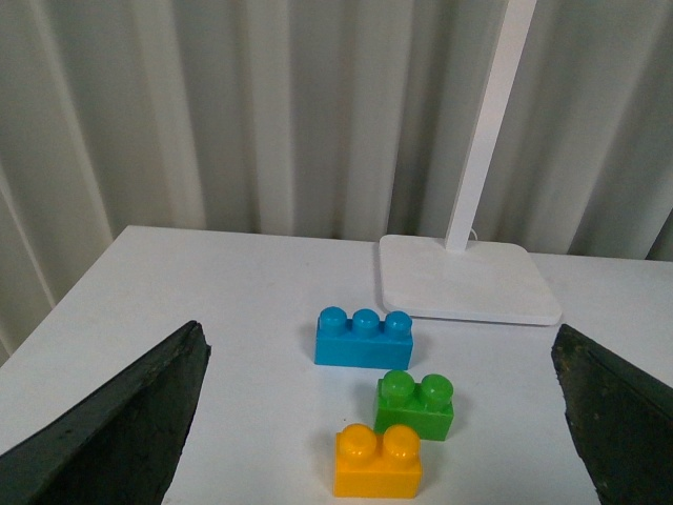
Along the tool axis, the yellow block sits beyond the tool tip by 10.9 centimetres.
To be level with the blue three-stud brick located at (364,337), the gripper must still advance 23.4 centimetres.
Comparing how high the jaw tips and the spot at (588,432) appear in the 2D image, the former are higher.
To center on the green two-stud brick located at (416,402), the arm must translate right.
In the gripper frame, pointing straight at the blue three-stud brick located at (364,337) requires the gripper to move down.
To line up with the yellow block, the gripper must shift right.
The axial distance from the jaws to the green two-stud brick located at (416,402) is 16.3 centimetres.
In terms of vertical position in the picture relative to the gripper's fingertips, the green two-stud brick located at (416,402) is further down.
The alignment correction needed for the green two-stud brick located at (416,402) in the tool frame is 5.8 centimetres to the right and 21.1 centimetres down.
